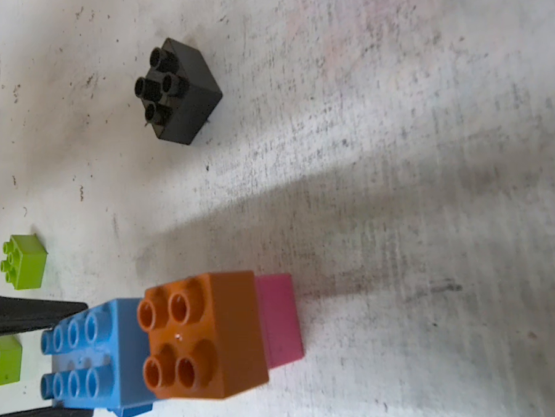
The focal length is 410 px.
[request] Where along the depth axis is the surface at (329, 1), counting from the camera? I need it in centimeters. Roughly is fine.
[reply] The camera is 16 centimeters from the surface at (329, 1).
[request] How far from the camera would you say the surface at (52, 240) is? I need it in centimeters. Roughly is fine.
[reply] I'd say 30 centimeters.
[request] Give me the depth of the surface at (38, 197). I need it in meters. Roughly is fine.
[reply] I'd estimate 0.33 meters.
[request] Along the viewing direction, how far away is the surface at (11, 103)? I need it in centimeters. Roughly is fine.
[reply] Maybe 38 centimeters.
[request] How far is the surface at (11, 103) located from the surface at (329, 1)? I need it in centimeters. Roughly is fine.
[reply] Approximately 35 centimeters.
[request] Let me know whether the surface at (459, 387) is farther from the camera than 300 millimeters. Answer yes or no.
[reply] No
